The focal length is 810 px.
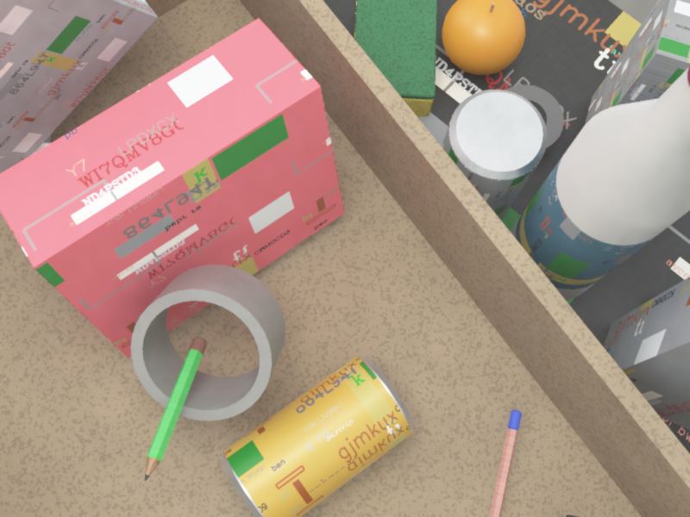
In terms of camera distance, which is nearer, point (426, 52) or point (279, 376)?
point (279, 376)

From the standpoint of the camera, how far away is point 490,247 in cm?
52.8

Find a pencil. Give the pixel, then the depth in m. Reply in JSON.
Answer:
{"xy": [174, 405], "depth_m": 0.515}

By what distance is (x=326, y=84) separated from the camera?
62.5 centimetres

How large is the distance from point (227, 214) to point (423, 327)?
0.602 ft

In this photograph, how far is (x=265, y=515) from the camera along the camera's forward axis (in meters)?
0.522

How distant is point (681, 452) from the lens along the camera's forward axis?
19.07 inches

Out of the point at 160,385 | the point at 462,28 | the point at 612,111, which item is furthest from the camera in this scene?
the point at 462,28

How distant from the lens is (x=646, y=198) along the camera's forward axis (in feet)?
1.435

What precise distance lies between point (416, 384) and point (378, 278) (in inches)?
3.41

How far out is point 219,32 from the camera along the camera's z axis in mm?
688

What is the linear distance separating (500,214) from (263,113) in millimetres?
221

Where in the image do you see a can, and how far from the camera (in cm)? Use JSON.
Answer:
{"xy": [318, 441], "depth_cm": 53.0}

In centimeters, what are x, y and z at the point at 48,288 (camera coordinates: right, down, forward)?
(-22.7, 2.3, 62.2)

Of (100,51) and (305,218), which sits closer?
(100,51)

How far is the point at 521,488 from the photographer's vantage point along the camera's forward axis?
58.9 cm

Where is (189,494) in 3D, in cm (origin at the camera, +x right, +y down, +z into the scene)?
(-11.2, 17.0, 58.2)

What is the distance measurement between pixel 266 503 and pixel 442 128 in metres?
0.332

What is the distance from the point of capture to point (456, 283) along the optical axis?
2.071 ft
